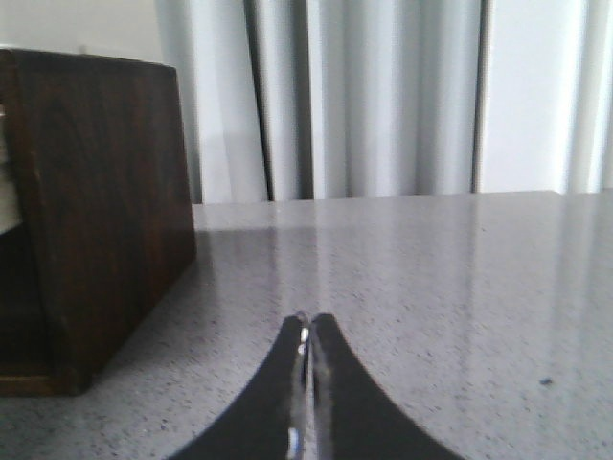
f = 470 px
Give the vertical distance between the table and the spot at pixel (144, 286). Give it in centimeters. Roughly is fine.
3 centimeters.

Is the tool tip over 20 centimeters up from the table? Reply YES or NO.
NO.

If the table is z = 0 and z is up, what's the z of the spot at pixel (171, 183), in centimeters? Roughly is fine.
10 centimeters.

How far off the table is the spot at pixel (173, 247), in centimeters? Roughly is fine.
4 centimeters.

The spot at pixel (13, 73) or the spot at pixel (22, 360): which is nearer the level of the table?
The spot at pixel (22, 360).

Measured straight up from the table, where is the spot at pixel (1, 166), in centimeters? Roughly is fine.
15 centimeters.

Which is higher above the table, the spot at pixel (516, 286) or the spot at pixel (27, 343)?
The spot at pixel (27, 343).

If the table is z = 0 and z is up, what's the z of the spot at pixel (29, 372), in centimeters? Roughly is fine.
2 centimeters.

